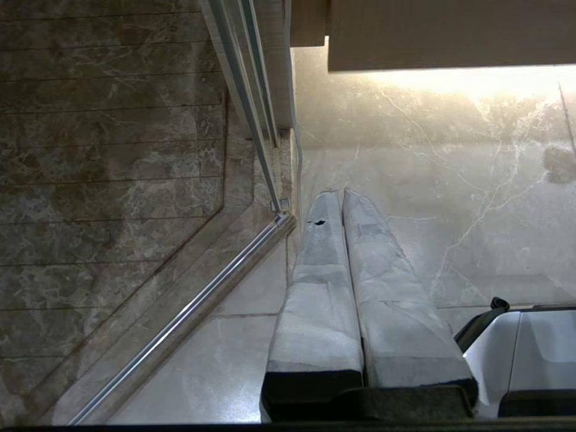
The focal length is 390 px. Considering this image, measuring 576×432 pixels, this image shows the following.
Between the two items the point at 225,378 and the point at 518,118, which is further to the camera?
the point at 518,118

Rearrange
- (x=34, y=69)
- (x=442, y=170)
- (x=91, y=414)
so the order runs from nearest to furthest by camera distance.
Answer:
(x=91, y=414) → (x=442, y=170) → (x=34, y=69)

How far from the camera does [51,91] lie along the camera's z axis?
0.495 metres

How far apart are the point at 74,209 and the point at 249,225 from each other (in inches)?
7.75

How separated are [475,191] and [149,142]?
0.382m

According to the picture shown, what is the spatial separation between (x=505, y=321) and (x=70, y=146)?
1.578 ft

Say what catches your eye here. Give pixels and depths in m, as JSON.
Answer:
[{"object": "pale floor", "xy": [461, 198], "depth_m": 0.434}]

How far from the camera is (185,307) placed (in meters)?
0.402

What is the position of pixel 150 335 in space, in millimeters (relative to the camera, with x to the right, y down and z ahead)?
(-138, 120, 396)

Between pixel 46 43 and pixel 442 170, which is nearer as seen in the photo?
pixel 442 170

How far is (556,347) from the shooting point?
0.836 feet

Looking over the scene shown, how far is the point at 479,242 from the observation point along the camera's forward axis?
41.9 cm

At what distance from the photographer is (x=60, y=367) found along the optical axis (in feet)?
1.308

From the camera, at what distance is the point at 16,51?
0.515m

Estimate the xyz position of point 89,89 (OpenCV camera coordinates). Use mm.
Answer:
(-245, -156, 495)

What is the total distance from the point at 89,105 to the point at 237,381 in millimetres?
369

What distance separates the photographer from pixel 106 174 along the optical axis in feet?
1.505

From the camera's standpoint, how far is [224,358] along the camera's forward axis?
1.325 ft
